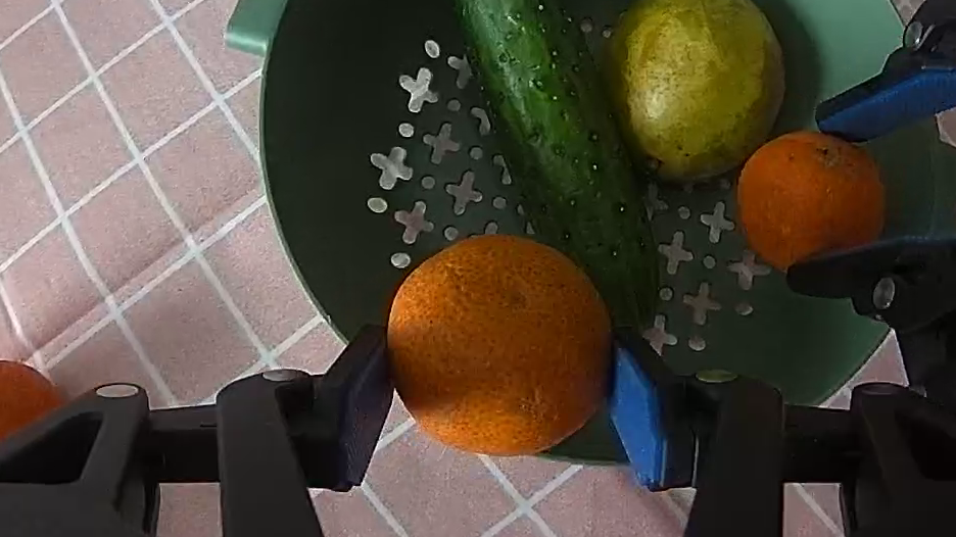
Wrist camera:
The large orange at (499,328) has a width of forty-two millimetres.
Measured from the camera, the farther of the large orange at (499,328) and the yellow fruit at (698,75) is the yellow fruit.
